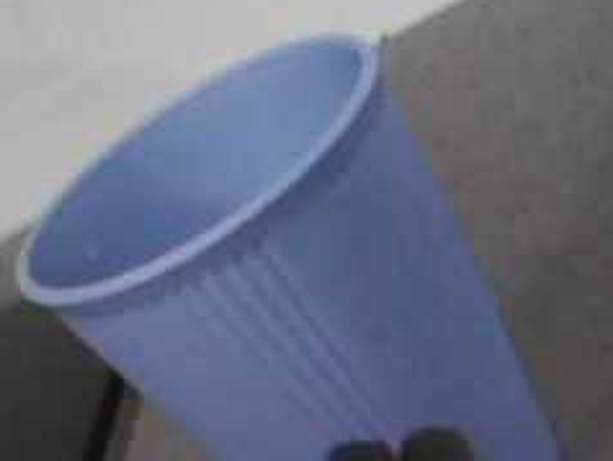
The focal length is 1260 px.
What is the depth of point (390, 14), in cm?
59.8
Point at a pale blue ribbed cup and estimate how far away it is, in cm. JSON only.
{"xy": [264, 258], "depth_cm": 21.9}
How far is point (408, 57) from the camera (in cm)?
56.0
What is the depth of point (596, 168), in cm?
39.8
